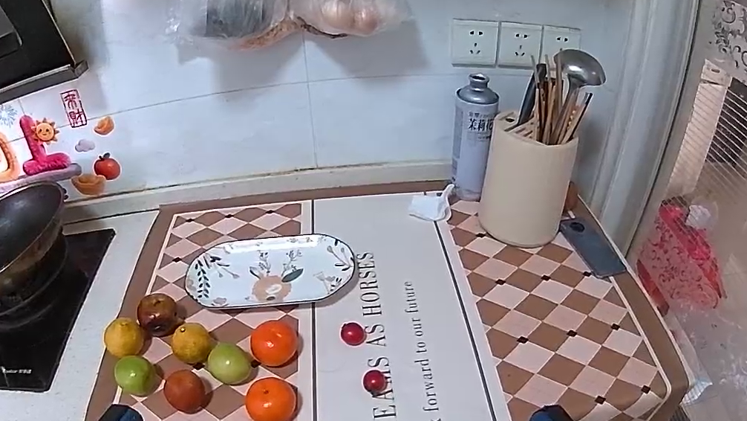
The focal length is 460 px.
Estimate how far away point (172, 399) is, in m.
0.566
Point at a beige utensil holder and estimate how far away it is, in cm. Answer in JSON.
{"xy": [526, 182], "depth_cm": 69.5}
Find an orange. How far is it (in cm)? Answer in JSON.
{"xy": [270, 401], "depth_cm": 55.4}
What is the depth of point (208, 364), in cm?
60.4
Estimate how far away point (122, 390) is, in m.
0.615
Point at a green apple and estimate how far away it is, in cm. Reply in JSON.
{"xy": [229, 364], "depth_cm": 59.6}
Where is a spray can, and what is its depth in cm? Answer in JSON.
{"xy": [477, 105], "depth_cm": 75.5}
